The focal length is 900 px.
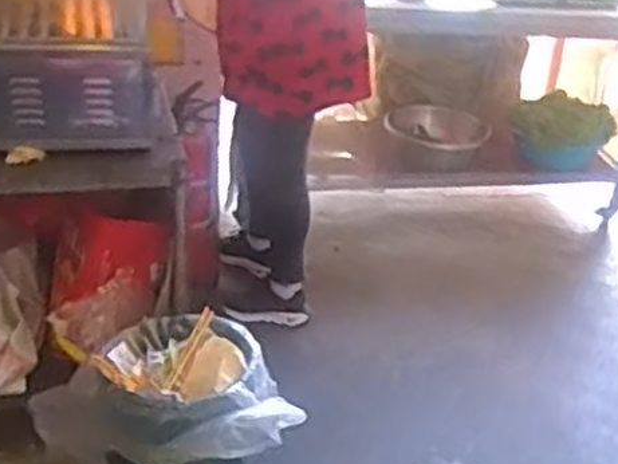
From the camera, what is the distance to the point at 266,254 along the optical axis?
8.729 feet

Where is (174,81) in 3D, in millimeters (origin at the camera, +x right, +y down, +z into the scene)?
(-382, -437, 2750)

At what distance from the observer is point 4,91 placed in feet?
6.072

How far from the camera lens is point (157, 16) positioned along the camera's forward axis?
2.456m

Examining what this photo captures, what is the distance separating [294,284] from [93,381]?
0.849m

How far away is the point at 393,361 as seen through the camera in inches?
98.02

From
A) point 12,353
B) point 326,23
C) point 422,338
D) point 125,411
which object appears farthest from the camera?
point 422,338

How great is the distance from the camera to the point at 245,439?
72.31 inches

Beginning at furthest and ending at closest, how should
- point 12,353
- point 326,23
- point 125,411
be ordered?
point 326,23
point 12,353
point 125,411

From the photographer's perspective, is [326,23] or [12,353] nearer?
[12,353]

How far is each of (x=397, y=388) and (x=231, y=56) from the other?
3.117ft

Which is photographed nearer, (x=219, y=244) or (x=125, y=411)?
(x=125, y=411)

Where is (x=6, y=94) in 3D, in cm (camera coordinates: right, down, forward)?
(-57.4, -26.1, 185.0)

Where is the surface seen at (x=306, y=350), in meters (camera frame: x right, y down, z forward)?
(-0.003, 0.319, 2.425)

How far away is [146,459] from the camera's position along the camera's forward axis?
5.797ft

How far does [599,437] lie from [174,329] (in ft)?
3.624

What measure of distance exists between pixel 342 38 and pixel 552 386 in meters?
1.108

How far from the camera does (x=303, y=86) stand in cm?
227.8

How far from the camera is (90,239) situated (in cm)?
198.4

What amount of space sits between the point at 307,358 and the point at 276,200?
0.452 meters

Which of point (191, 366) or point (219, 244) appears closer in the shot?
point (191, 366)

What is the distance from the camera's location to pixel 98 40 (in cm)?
196.5

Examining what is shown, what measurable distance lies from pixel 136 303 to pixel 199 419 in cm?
46.2
